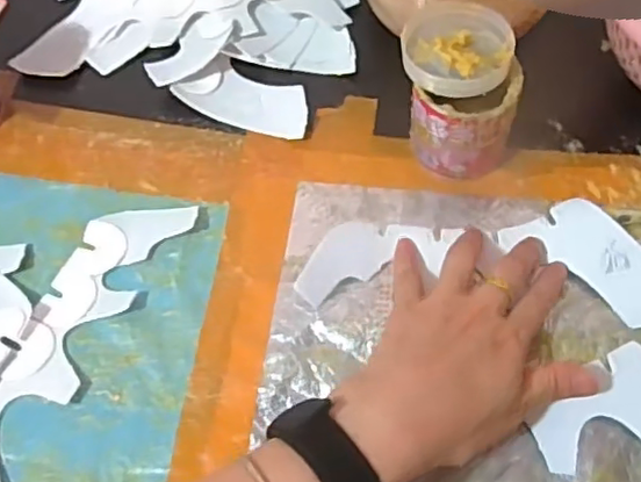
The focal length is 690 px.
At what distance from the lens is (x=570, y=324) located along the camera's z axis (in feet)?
1.314

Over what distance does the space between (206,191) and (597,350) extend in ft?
0.876

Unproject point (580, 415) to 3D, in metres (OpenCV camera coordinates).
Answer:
(0.149, 0.100, 0.375)

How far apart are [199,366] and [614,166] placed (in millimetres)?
300

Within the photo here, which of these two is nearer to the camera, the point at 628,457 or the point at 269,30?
the point at 628,457

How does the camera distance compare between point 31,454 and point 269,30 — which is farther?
point 269,30

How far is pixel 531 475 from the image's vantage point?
14.53 inches

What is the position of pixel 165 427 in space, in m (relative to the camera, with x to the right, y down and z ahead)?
(-0.085, 0.106, 0.399)

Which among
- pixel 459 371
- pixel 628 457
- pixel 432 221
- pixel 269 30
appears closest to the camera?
pixel 459 371

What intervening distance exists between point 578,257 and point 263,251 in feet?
0.649

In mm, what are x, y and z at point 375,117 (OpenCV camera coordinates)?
(41, -85, 490)

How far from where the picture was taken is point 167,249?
0.451m

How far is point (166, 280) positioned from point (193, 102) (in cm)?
13.2

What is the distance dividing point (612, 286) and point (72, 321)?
32.4 centimetres

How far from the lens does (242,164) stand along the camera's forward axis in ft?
1.561

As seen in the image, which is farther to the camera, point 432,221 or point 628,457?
point 432,221

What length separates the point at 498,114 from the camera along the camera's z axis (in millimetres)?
402

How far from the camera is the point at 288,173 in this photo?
0.469m

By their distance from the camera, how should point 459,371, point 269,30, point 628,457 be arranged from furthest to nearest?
point 269,30 → point 628,457 → point 459,371

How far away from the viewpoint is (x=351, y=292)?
0.425m

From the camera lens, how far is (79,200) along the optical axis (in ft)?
1.547

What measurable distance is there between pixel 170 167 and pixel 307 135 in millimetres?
93

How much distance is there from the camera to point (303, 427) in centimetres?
29.4
